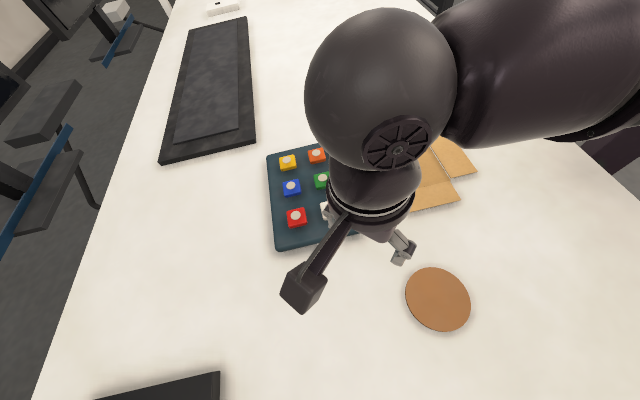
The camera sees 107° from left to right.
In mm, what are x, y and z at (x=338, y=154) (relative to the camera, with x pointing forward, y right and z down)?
(116, 9, -22)

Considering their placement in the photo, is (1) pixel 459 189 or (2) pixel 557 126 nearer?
(2) pixel 557 126

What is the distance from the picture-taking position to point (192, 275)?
47.8 centimetres

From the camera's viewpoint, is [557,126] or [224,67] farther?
[224,67]

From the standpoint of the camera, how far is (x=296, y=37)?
37.29 inches

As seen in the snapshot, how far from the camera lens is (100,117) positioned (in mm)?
2248

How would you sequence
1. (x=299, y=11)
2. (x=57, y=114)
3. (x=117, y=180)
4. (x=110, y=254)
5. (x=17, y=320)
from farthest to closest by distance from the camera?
(x=17, y=320) → (x=299, y=11) → (x=57, y=114) → (x=117, y=180) → (x=110, y=254)

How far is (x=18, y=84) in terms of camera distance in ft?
2.196

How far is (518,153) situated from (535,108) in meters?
0.558

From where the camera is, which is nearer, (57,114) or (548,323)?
(548,323)

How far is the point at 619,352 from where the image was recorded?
33.3 cm

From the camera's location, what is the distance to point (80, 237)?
153.2cm

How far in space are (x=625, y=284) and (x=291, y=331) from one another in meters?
0.534

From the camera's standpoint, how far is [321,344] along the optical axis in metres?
0.386

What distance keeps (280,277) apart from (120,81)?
328.7 centimetres

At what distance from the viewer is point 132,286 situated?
48.2cm

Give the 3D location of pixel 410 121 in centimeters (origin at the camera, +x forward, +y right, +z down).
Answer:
(9.2, 3.5, -3.0)

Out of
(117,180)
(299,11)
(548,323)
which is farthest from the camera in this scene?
(299,11)

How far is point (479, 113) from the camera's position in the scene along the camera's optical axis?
9.9cm

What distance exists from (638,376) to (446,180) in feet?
1.215

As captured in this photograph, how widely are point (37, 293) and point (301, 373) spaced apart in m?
1.886

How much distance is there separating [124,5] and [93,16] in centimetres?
47.9

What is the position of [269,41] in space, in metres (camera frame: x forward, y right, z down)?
(0.960, -0.203, -0.636)
